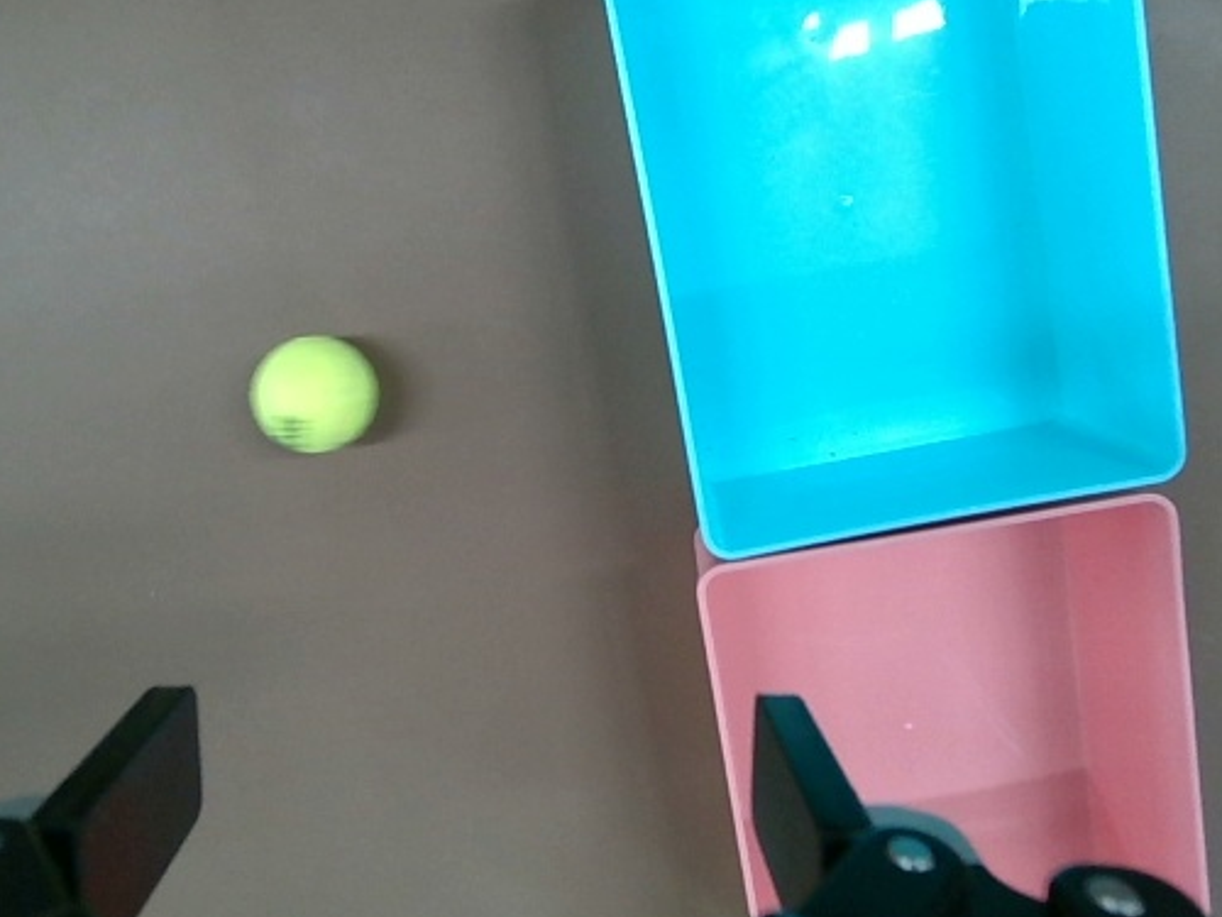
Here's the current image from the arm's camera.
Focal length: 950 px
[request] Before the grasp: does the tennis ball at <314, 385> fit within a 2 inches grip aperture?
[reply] No
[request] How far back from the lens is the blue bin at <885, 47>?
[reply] 21.0 inches
